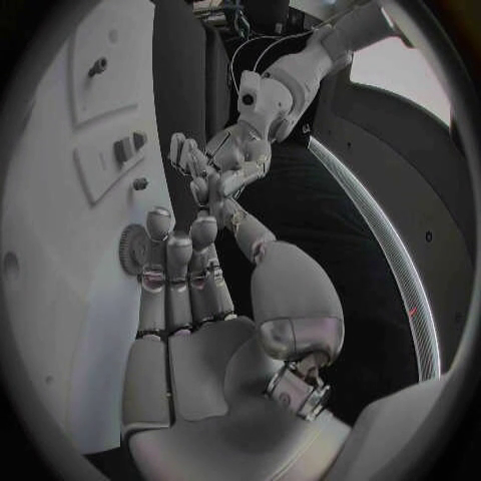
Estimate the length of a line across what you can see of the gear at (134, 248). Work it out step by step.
Physical size ≈ 6.0 cm
Opposite edges: (134, 224), (134, 275)
Size in pixels = 275 − 224 = 51 px
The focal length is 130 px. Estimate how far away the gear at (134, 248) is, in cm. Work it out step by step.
Depth = focal length × physical size ÷ size in pixels = 130 × 6.0 ÷ 51 = 15.3 cm
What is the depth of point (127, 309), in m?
0.154
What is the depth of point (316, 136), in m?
1.930
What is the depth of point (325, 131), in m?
1.693
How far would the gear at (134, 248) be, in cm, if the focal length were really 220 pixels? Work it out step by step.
Depth = focal length × physical size ÷ size in pixels = 220 × 6.0 ÷ 51 = 25.9 cm
